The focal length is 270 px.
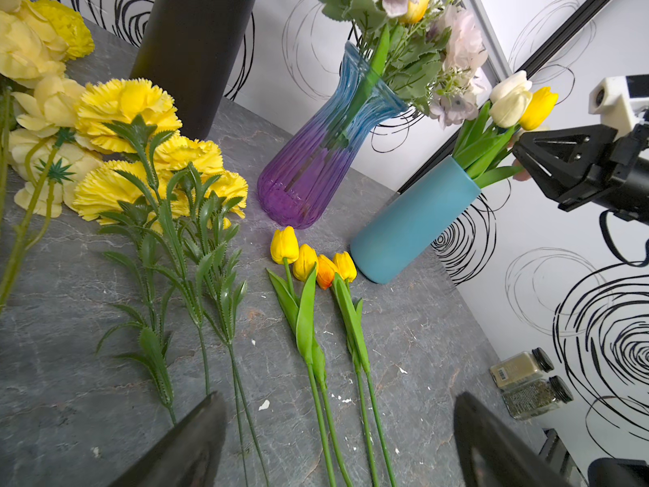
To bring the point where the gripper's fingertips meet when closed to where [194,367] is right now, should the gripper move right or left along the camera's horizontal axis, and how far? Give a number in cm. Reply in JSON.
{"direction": "left", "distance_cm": 11.1}

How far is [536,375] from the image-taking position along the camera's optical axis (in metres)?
0.492

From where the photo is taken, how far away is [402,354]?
408mm

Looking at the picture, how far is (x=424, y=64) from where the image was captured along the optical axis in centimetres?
31.6

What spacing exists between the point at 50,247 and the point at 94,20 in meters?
0.419

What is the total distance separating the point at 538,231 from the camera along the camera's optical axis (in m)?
0.667

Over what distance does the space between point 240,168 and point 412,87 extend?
268 mm

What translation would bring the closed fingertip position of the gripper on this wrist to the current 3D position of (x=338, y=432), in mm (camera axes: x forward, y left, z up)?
(175, -9, -125)

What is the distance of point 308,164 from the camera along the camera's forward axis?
0.364m

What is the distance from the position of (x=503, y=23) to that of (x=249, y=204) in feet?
2.420

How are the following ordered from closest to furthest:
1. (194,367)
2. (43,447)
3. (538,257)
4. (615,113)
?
(43,447)
(194,367)
(615,113)
(538,257)

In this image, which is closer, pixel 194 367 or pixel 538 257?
pixel 194 367

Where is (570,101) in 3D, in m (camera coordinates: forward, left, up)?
(0.663, -0.634, 0.341)

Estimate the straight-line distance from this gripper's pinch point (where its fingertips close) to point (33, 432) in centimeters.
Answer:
18.5

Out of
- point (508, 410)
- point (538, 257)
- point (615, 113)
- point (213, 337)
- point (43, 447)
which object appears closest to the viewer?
point (43, 447)

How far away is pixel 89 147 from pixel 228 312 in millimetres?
165

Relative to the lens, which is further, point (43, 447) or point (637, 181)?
point (637, 181)

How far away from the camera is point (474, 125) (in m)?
0.354

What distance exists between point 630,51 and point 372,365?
0.897m

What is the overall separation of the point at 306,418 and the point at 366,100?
0.320 metres

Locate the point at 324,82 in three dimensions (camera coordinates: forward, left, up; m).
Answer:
(0.625, -0.002, 0.341)

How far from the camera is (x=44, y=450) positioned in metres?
0.158

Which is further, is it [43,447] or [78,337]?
[78,337]

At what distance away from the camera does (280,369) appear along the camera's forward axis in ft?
0.894

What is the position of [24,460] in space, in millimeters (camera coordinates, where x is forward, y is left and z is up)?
(153, 158, -108)

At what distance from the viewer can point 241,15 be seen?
11.93 inches

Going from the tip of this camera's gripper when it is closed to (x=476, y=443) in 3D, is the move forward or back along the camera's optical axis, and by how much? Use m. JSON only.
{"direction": "back", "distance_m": 0.019}
